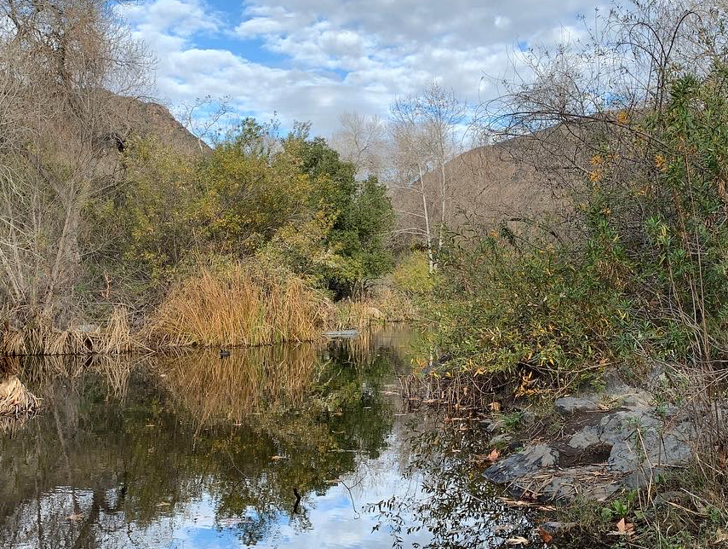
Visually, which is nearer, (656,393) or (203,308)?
(656,393)

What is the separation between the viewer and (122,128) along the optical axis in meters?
24.0

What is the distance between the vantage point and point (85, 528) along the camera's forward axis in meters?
5.96

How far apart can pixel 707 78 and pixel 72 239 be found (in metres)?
13.9

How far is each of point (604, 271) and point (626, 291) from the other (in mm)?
411

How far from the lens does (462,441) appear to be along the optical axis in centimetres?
852

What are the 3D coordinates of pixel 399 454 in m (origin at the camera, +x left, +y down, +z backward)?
(-0.39, 1.91, -8.20)

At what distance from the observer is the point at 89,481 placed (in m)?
7.25

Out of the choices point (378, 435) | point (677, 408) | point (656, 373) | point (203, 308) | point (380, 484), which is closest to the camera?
point (677, 408)

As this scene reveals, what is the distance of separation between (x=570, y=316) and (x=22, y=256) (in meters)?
12.9

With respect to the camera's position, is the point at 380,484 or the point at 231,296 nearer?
the point at 380,484

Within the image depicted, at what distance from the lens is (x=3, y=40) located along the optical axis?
64.7 feet

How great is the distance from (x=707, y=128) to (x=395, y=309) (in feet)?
66.5

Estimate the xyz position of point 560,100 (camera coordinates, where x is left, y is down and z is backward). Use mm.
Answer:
(-2664, -2351, -10311)

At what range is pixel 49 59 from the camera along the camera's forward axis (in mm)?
23787

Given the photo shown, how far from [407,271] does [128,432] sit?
14.5 meters

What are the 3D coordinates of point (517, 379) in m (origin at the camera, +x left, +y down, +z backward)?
(-1.95, 1.34, -9.68)

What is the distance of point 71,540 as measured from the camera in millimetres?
5686

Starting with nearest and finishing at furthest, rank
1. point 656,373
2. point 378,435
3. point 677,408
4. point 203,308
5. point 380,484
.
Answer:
point 677,408 < point 656,373 < point 380,484 < point 378,435 < point 203,308

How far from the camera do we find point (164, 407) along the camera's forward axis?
35.8ft

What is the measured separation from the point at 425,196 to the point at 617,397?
96.8 feet

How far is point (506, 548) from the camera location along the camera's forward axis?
511 cm

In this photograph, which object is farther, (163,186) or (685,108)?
(163,186)
